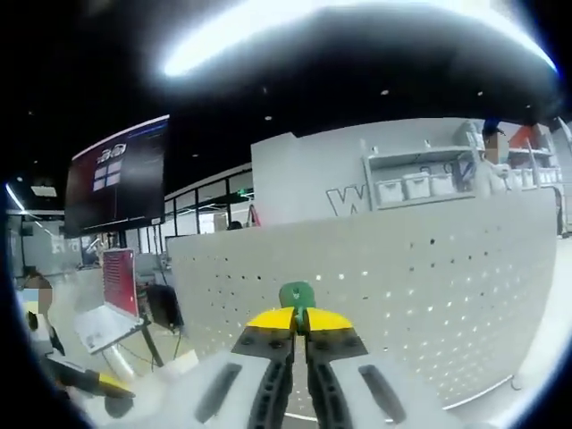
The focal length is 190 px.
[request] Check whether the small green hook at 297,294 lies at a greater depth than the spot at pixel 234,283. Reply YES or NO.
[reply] NO
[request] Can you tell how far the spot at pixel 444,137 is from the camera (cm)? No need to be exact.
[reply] 210 centimetres
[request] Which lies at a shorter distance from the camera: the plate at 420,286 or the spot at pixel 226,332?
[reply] the plate at 420,286
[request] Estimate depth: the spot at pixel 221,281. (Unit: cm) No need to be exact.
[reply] 25 centimetres
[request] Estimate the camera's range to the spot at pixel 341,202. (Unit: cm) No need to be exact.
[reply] 266 centimetres
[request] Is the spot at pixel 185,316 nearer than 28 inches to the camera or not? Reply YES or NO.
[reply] YES
